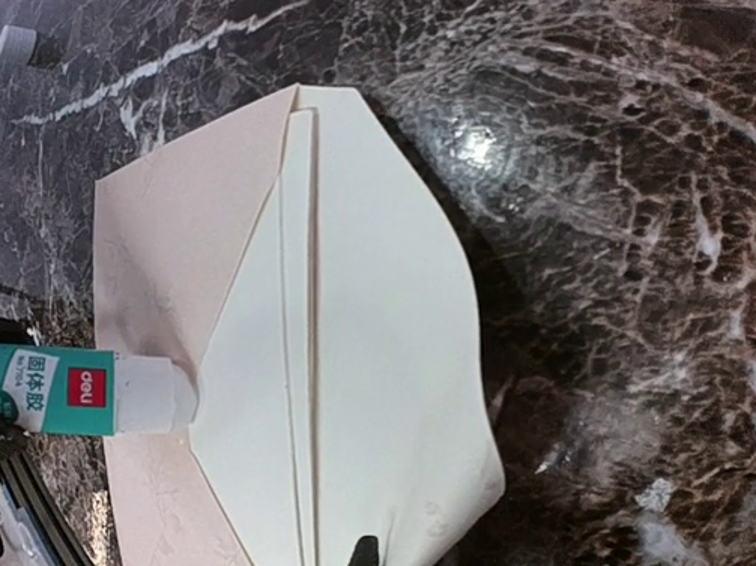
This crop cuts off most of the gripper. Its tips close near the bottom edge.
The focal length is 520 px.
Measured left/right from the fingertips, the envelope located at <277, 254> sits 2.3 cm to the left.
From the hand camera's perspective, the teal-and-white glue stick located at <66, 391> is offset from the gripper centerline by 1.8 cm up.
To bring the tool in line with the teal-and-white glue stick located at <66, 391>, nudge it left.
